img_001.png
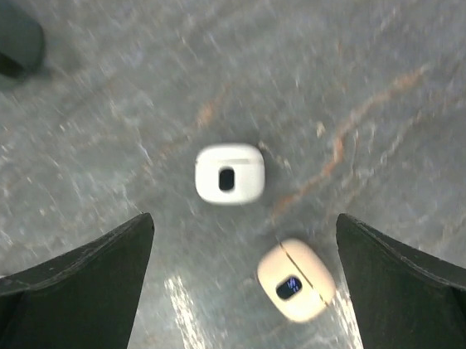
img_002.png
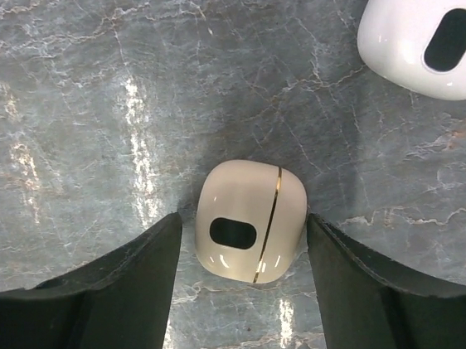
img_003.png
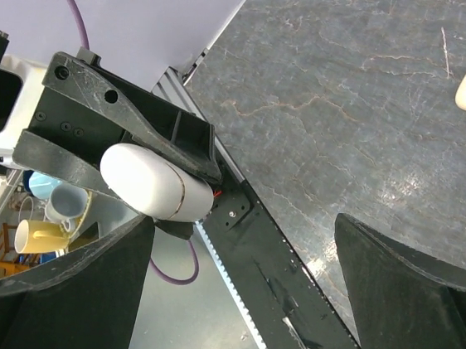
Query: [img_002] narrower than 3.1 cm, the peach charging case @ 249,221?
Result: no
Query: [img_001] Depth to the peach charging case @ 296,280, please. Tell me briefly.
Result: It's about 22.2 cm away.
